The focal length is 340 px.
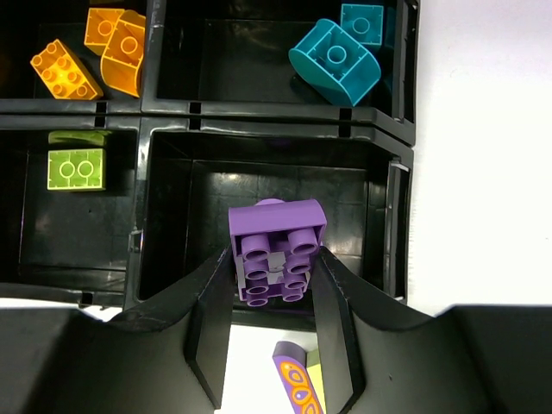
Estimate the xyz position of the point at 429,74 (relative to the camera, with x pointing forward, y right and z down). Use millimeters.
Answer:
(272, 127, -106)

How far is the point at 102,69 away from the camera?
0.848 feet

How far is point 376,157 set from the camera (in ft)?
0.760

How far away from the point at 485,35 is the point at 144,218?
29.4cm

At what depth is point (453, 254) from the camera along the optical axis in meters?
0.260

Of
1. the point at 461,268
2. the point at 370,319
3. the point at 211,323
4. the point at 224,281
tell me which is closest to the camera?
the point at 370,319

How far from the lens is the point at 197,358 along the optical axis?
0.081 m

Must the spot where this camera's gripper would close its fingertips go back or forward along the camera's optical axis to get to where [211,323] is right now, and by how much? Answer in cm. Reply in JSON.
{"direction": "back", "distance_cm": 5.1}

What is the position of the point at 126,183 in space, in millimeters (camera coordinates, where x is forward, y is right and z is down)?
(291, -126, -19)

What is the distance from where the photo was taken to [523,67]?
10.42 inches

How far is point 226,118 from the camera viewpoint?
201 millimetres

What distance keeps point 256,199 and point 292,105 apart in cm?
9.9

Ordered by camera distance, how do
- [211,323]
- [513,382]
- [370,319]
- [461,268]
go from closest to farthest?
1. [513,382]
2. [370,319]
3. [211,323]
4. [461,268]

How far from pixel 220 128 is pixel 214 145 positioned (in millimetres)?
32

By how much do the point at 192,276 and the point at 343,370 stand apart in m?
0.052

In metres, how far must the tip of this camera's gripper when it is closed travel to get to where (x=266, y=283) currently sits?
0.013

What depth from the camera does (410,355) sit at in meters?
0.045

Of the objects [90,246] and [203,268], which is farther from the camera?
[90,246]

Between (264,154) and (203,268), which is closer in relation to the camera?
(203,268)

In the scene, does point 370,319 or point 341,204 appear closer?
point 370,319

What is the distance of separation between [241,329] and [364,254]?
11.5 cm

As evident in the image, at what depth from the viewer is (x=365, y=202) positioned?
0.269 m

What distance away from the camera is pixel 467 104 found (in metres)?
0.267

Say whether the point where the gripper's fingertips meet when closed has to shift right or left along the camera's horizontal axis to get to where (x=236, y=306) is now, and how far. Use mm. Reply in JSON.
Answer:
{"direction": "left", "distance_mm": 21}

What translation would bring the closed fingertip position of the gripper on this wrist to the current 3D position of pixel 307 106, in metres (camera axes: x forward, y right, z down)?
(0.048, 0.020, -0.078)

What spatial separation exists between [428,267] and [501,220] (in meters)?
0.067

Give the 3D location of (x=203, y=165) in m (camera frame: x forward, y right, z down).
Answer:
(0.282, -0.058, -0.034)
